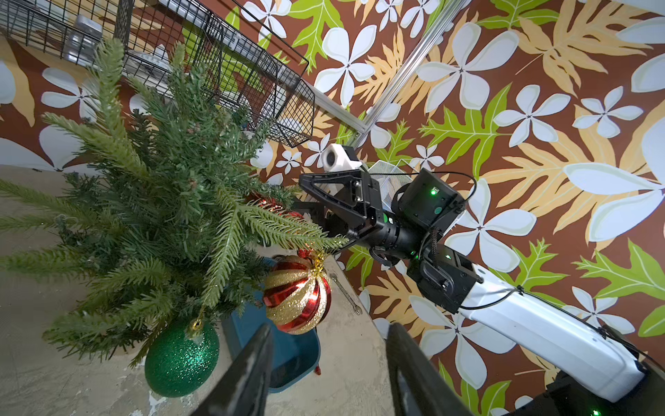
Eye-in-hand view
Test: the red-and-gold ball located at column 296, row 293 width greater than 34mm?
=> Yes
